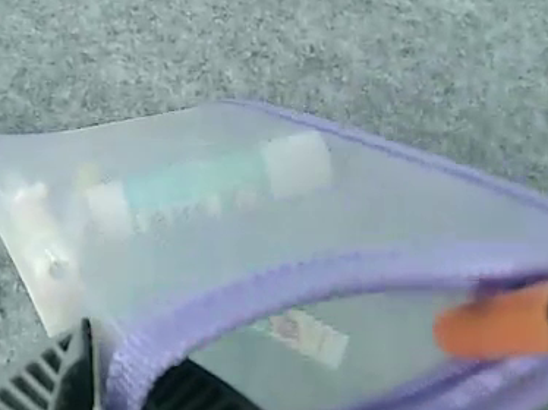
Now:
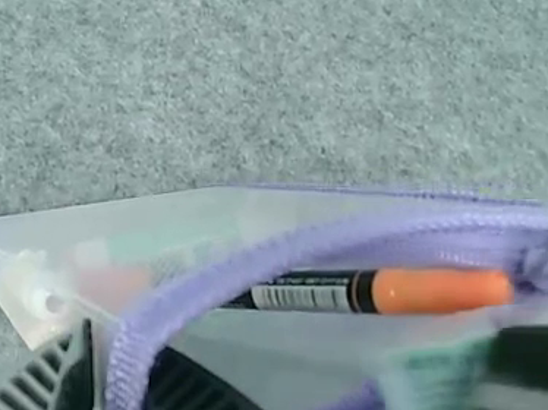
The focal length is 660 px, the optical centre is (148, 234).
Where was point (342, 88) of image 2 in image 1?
out of view
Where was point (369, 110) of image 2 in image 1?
out of view
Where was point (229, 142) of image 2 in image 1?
[208, 65]
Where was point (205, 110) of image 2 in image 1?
[176, 37]
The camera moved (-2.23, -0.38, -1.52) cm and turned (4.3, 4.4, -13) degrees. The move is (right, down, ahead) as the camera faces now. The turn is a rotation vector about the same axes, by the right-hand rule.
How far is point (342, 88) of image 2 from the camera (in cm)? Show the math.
Match in image 1: out of view, so can't triangulate
Depth ≈ 36.7 cm
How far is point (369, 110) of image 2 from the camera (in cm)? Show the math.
Match in image 1: out of view, so can't triangulate
Depth ≈ 36.9 cm
